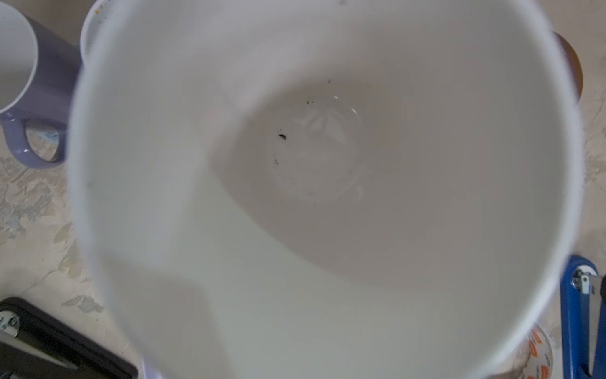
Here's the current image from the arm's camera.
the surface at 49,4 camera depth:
292 millimetres
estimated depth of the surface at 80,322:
296 millimetres
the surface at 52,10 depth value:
293 millimetres
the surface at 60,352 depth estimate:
287 millimetres
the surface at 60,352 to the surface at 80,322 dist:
27 millimetres
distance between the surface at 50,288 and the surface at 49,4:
292 millimetres
